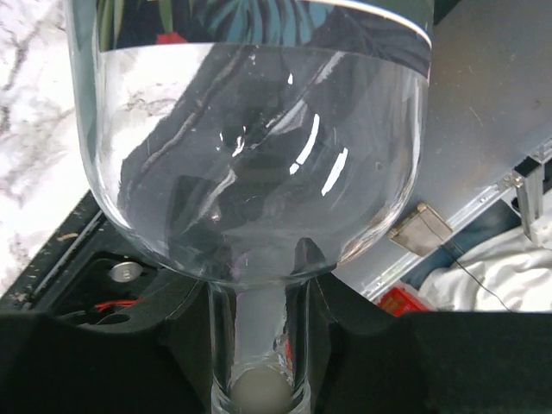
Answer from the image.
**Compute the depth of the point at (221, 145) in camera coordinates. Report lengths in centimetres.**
~7.9 centimetres

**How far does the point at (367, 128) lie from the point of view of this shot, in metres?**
~0.086 metres

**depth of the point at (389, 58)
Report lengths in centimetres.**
~8.6 centimetres

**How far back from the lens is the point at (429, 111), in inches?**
~14.8 inches

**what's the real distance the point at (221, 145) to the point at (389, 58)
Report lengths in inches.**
~1.9 inches

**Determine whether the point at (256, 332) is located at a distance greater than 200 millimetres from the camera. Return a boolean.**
false

